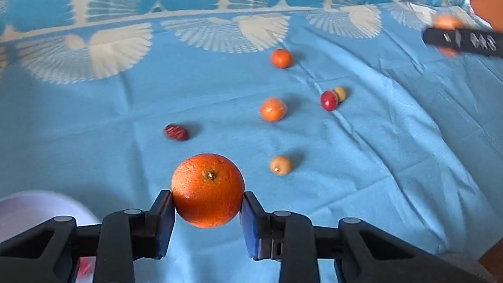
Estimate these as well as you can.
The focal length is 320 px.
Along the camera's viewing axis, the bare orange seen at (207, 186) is 13.7 cm out.
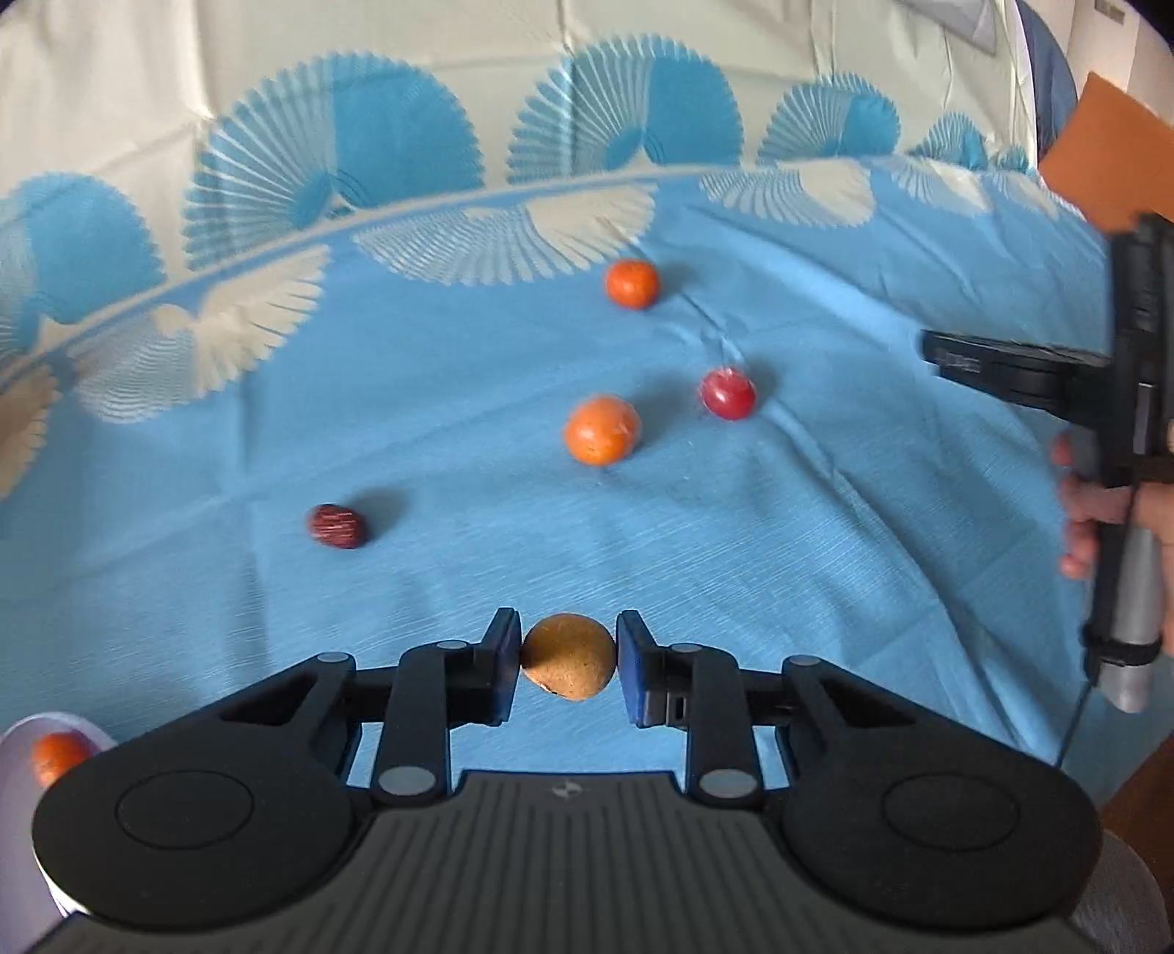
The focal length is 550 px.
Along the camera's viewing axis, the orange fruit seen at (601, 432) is 27.6 cm out.
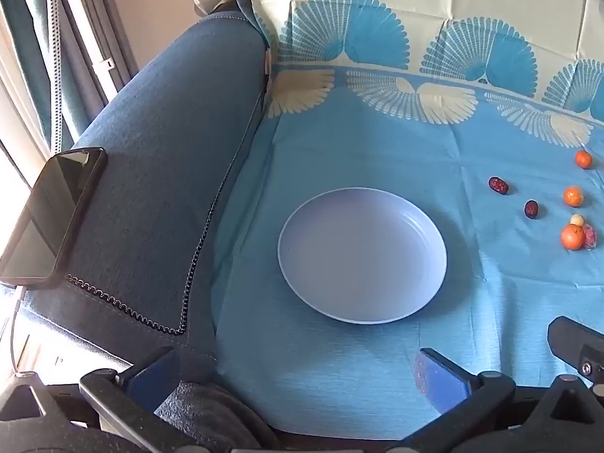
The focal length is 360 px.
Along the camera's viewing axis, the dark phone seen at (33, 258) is 24.9 cm out.
